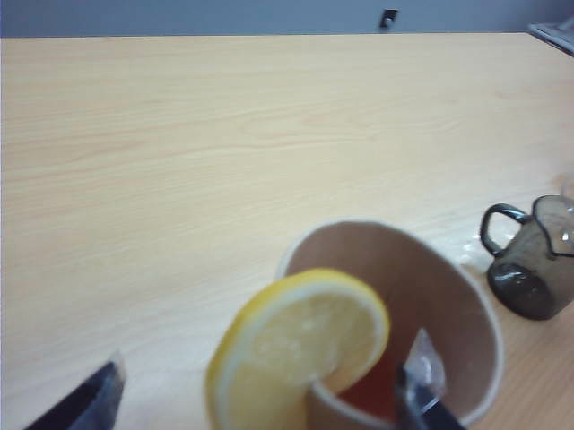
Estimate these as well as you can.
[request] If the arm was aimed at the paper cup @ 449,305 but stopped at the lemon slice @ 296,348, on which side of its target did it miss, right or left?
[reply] Left
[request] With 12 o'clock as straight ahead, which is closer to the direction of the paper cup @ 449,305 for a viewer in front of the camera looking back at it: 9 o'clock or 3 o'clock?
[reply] 9 o'clock
